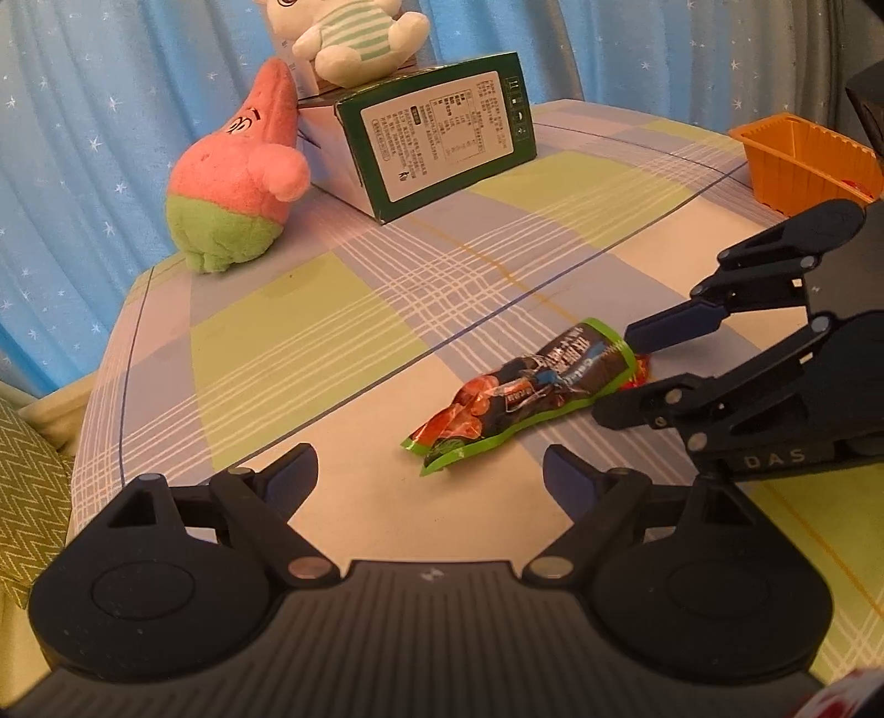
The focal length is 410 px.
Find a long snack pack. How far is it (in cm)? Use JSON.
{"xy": [587, 362], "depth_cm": 17.7}
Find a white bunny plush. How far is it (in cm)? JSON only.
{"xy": [354, 41], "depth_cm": 28.5}
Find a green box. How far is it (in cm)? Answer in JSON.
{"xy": [391, 146], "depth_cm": 33.1}
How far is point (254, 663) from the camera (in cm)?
3.8
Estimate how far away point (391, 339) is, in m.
0.25
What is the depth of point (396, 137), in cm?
32.8
